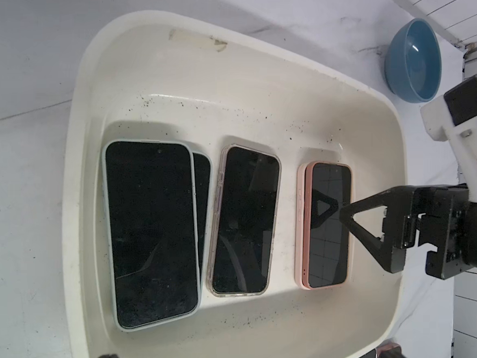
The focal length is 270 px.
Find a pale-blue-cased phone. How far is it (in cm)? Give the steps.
Location: (153, 234)
Opposite edges: (147, 142), (156, 322)
Size in pixels = √((156 − 147)² + (322 − 142)²) = 180 px
True size ≈ 14.6 cm
Distance = focal length × true size / size in pixels = 270 × 14.6 / 180 = 21.9 cm
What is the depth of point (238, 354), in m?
0.276
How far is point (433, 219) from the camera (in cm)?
21.1
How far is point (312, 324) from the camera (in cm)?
35.1
